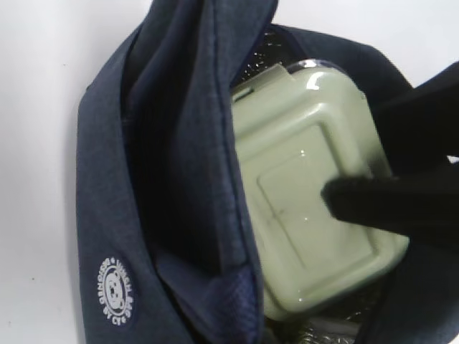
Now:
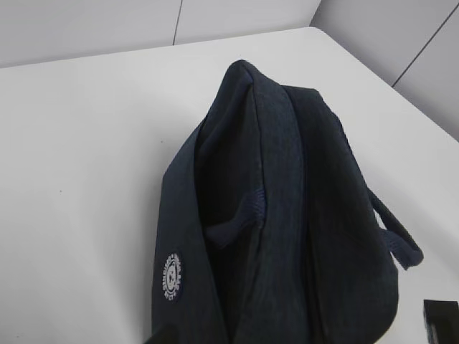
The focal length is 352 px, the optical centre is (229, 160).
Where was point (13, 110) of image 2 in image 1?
out of view
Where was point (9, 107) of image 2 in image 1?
out of view
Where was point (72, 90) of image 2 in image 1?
out of view
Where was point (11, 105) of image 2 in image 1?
out of view
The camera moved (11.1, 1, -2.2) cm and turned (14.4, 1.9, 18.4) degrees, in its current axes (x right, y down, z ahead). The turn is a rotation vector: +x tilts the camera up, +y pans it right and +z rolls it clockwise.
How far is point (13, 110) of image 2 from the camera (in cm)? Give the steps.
In image 1: out of view, so can't triangulate
Estimated depth ≈ 39.1 cm
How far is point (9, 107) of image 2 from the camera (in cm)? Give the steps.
In image 1: out of view, so can't triangulate
Estimated depth ≈ 39.1 cm
